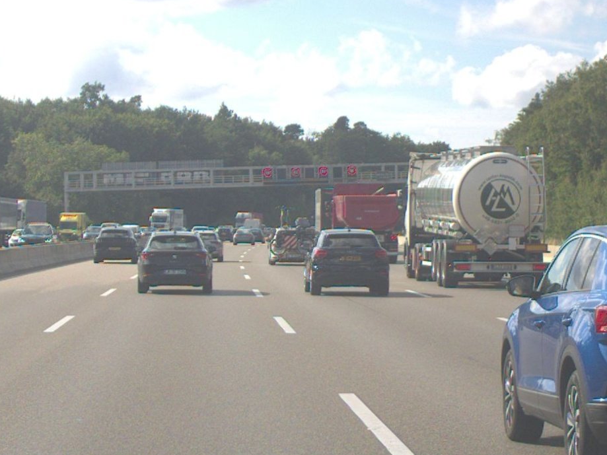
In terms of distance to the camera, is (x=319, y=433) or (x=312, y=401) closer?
(x=319, y=433)

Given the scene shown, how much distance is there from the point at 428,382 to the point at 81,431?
6254 mm

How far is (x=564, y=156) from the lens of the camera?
56764mm

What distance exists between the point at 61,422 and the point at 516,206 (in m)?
39.4

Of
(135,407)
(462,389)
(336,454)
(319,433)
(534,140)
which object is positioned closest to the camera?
(336,454)

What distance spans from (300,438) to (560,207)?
133 ft

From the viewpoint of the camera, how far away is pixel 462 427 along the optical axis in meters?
17.3

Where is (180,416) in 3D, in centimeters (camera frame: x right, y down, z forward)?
(-99, 151, 1818)

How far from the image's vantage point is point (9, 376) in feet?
74.8

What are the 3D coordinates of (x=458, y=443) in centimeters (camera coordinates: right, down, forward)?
(110, 152, 1603)

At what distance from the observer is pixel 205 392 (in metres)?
20.8

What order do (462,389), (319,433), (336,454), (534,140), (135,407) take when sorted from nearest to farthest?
(336,454) → (319,433) → (135,407) → (462,389) → (534,140)

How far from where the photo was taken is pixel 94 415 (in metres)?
18.3

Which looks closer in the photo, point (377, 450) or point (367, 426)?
point (377, 450)

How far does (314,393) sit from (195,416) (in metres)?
2.85

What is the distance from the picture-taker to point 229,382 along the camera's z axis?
22149 mm

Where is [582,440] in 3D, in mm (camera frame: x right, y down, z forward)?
(1762, 1337, 14370)

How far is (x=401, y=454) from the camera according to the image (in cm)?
1528

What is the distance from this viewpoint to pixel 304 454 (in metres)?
15.3

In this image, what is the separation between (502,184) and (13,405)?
38.1 m

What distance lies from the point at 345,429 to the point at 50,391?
14.6ft

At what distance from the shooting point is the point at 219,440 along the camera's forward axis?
16.1 m
